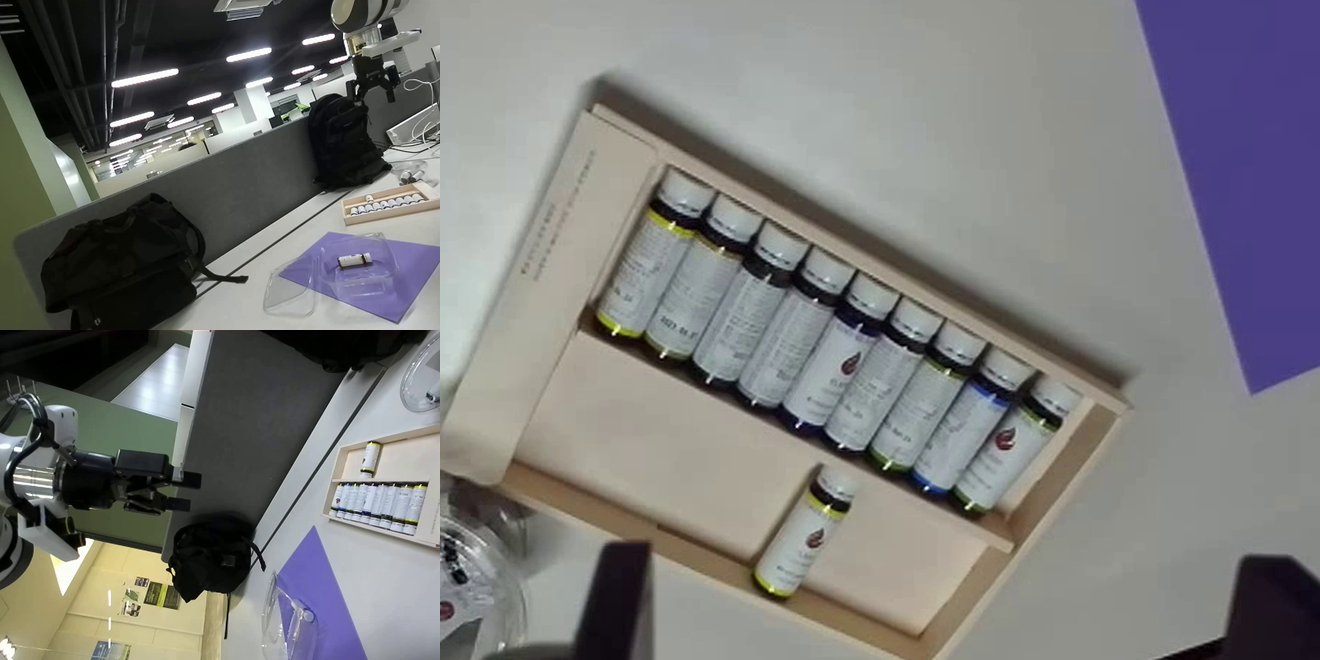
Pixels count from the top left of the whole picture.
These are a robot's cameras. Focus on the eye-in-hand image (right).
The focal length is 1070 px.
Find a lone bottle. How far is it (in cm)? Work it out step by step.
Pixel: (803, 541)
Endpoints: (763, 595), (844, 476)
Apparent size = sqrt((844 - 763)^2 + (595 - 476)^2) = 144 px
Actual size: about 7.6 cm
Depth = focal length * actual size / apparent size = 1070 * 7.6 / 144 = 56.5 cm
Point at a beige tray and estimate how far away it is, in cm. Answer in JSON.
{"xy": [535, 302], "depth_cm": 47.0}
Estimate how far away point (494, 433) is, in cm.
49.9
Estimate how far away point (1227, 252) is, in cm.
49.6
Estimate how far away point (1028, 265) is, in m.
0.50
